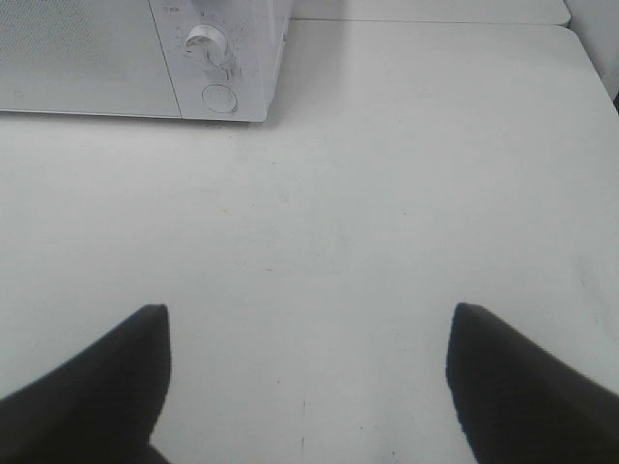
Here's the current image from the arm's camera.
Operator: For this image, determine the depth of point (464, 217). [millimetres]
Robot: around 454 millimetres
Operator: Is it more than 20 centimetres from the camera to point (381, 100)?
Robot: yes
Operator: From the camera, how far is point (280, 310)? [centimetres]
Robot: around 40 centimetres
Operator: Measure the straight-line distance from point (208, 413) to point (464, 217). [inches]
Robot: around 11 inches
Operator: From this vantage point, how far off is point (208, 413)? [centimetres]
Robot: around 35 centimetres
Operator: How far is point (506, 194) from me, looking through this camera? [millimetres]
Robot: around 471 millimetres
